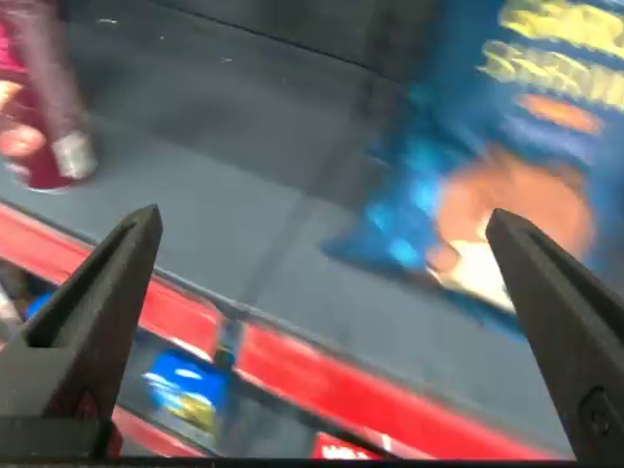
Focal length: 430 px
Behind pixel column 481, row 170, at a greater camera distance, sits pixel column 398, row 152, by 1.6 inches.
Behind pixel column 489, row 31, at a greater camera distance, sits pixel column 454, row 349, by 2.0 inches.
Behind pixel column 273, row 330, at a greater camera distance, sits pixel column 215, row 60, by 9.0 inches.
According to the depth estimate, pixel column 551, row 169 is 9.7 inches from the camera.
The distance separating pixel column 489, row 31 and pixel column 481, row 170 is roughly 3.3 inches.
